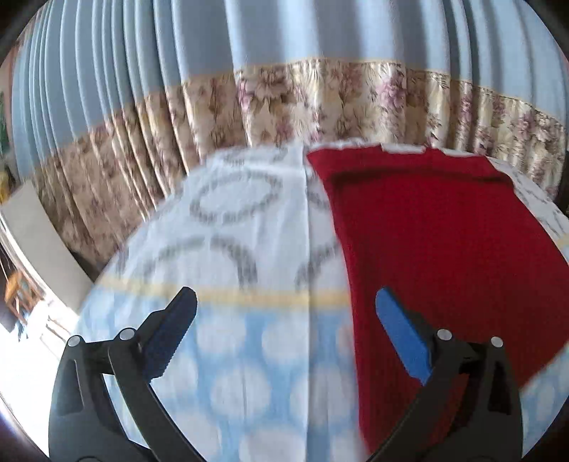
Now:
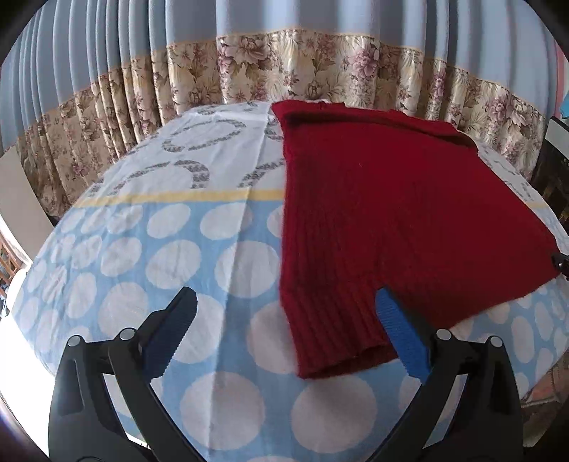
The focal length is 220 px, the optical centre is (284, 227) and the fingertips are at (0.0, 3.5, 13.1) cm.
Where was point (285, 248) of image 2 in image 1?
[359, 373]
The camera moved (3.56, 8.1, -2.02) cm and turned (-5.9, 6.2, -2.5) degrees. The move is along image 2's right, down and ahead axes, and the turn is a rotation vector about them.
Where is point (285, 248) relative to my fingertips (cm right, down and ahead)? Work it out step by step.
Match in image 1: (359, 373)
Lens distortion: too large to triangulate
Depth ≈ 15.6 cm
Right of the camera = (x - centre x) · depth / focal length = (285 - 284) · 15.6 / 220 = 0.1 cm
Down from the camera = (y - centre y) · depth / focal length = (248 - 227) · 15.6 / 220 = 1.5 cm
Offset = (right, down, depth) - fingertips = (0.1, 1.5, 15.6) - (0.0, 3.5, 13.1) = (0.1, -2.0, 2.5) cm
Would the fingertips close on that exact spot? no
